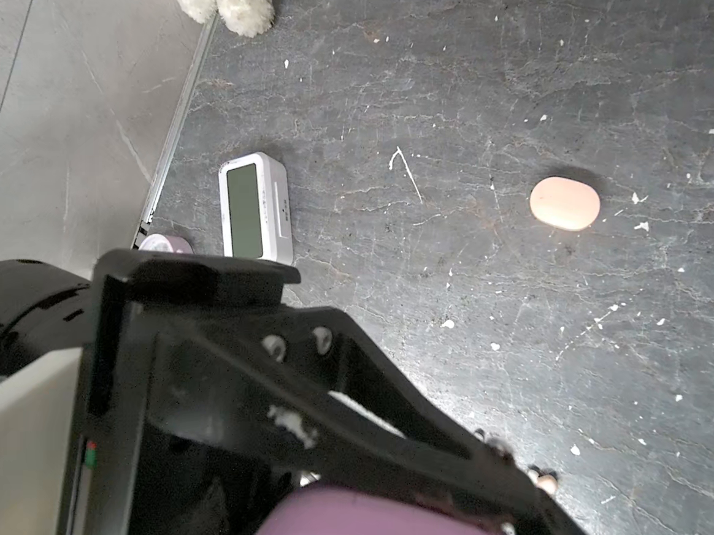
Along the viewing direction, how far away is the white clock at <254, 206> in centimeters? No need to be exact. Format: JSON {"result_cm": 50}
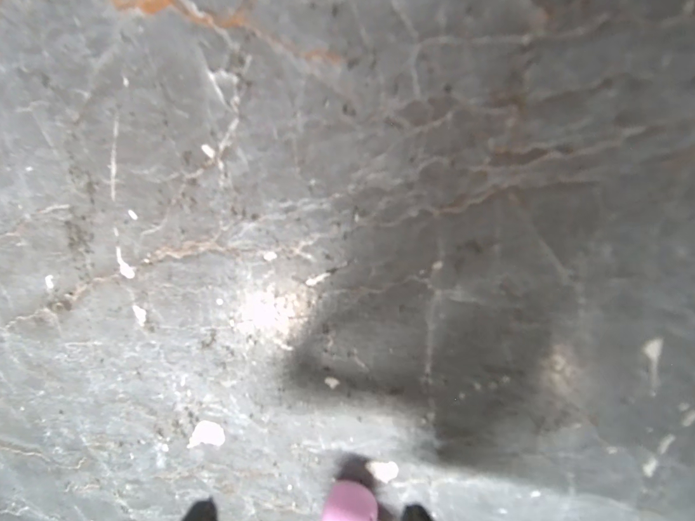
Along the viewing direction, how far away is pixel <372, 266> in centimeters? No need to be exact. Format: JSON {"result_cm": 9}
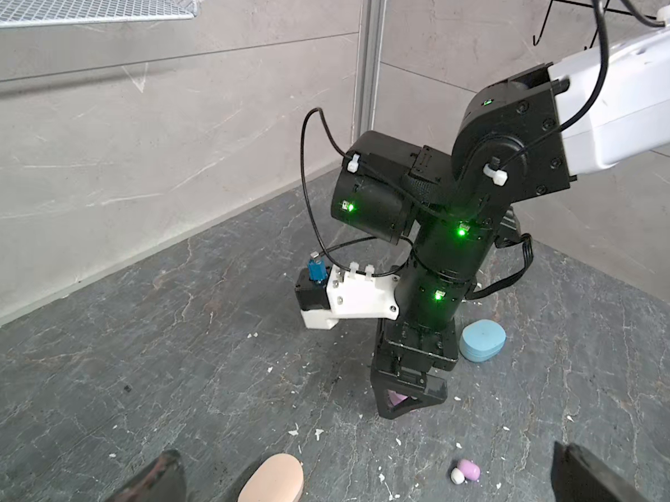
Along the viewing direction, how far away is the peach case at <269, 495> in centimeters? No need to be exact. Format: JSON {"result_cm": 31}
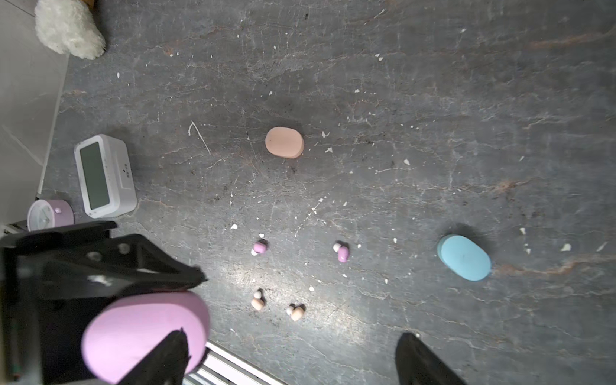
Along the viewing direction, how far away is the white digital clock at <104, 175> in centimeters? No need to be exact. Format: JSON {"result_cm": 43}
